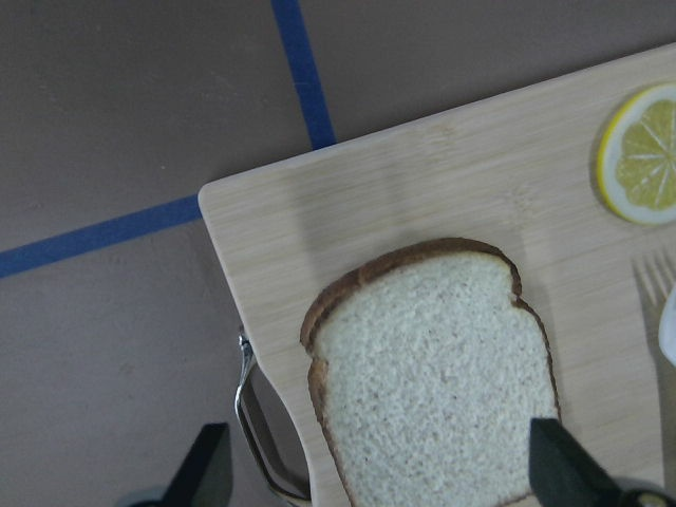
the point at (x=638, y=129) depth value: 19 cm.
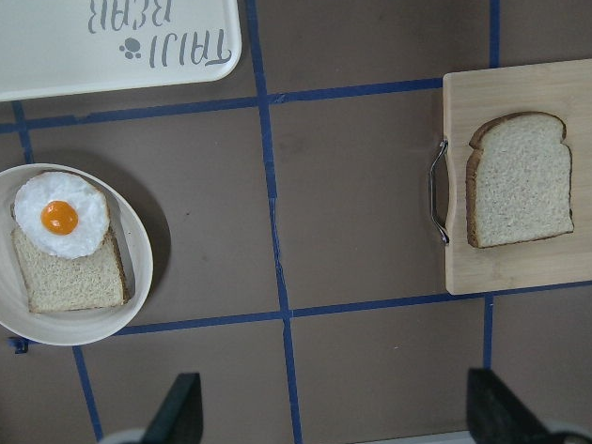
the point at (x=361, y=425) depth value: 54 cm.
